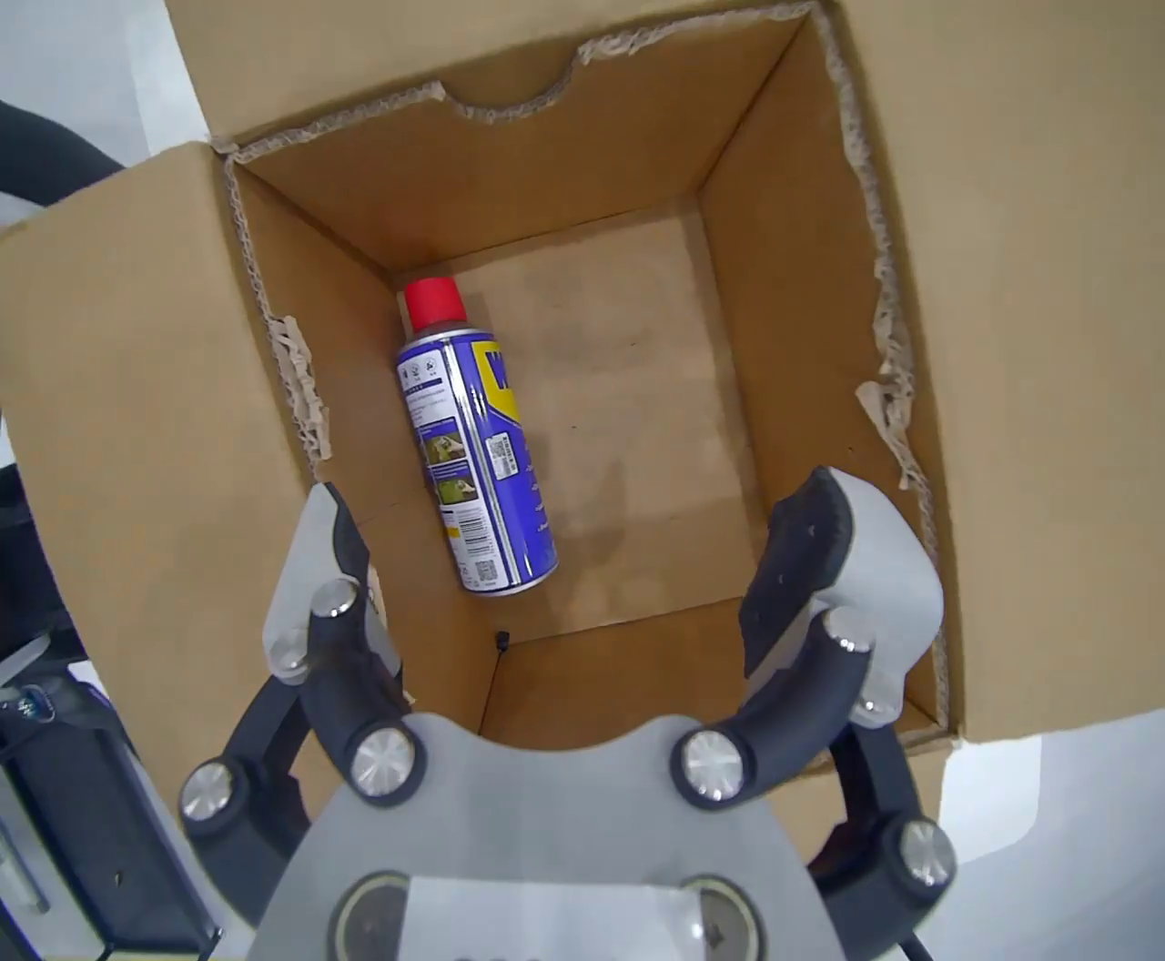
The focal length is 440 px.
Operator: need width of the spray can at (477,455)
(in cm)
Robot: ~6.1 cm
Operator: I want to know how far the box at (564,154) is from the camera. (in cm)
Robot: ~20.3 cm
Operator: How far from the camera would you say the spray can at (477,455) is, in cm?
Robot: ~24.9 cm
